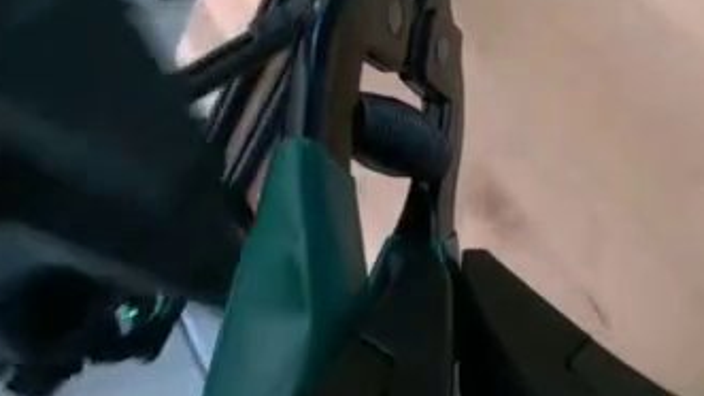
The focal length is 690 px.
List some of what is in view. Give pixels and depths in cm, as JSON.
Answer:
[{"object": "green grip", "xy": [298, 275], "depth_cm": 7.9}, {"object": "pruning shears", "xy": [394, 105], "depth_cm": 9.9}]

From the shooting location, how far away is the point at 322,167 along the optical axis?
0.270ft

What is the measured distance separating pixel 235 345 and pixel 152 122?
0.118ft

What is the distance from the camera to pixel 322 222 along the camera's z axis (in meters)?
0.08

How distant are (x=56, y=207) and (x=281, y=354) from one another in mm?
77

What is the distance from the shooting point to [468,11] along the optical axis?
44.2 centimetres

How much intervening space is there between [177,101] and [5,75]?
25 mm

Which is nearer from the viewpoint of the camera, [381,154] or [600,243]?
[381,154]

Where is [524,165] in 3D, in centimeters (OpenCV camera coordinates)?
(10.6, -2.1, 42.1)

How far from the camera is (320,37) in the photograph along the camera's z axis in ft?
0.28

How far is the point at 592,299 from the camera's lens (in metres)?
0.39

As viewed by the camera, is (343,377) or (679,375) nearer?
(343,377)

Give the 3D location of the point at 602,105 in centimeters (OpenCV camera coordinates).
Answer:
(14.0, -5.2, 37.7)

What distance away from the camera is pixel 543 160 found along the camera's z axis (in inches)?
16.13

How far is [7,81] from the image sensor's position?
9.9 centimetres

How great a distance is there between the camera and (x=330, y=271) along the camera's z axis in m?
0.08

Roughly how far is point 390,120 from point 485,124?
0.35 metres
